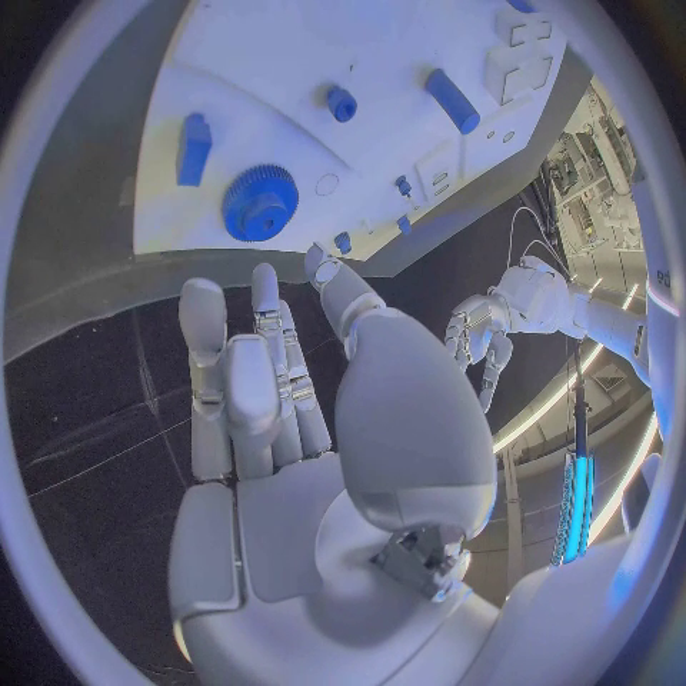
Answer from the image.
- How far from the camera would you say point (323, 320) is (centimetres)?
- It's about 104.0 centimeters away.
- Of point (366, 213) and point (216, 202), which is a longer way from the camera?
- Point (366, 213) is the more distant one.
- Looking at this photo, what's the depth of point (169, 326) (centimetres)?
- The depth is 53.0 centimeters.
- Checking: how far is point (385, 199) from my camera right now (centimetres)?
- Roughly 22.2 centimeters from the viewpoint.
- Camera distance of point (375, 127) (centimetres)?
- The depth is 10.7 centimeters.
